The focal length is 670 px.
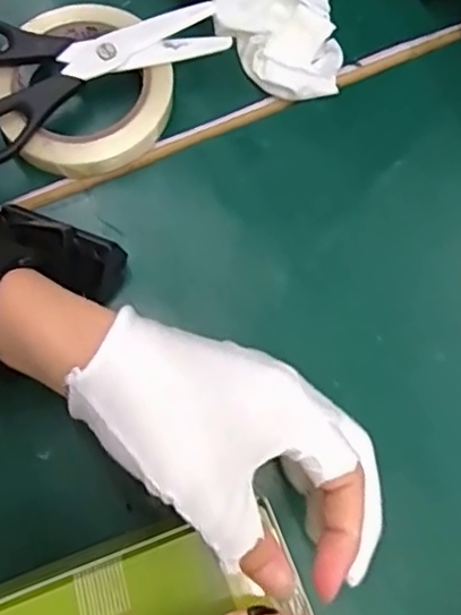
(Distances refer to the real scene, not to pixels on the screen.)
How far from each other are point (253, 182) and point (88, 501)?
19.4cm

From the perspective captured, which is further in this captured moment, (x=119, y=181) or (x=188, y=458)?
(x=119, y=181)

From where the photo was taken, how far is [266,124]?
401 mm

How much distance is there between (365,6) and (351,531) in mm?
327

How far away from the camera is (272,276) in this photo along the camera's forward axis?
1.271ft

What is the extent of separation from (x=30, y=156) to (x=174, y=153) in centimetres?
8.8

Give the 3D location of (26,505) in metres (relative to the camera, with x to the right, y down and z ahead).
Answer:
(-0.105, 0.099, 0.355)

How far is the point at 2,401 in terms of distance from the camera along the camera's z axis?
36.0 centimetres

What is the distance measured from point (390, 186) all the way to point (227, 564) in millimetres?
231

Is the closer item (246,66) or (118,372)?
(118,372)

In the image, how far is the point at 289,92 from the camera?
0.40 m

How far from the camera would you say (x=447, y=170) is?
1.331 ft

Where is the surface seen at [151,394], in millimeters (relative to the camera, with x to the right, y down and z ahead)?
(-31, 32, 262)

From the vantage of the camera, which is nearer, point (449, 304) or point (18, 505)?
point (18, 505)

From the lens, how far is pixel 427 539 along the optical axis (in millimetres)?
368

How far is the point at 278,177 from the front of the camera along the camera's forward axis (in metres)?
0.39

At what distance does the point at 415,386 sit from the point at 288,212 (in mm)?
113

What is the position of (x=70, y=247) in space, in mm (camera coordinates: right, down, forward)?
(-79, -30, 324)

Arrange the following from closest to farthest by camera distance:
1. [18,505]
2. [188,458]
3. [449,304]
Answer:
[188,458] → [18,505] → [449,304]

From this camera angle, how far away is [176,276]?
15.06 inches

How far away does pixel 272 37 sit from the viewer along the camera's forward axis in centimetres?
38.4

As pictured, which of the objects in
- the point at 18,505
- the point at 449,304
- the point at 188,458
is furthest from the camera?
the point at 449,304

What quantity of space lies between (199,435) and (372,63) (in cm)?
27.3
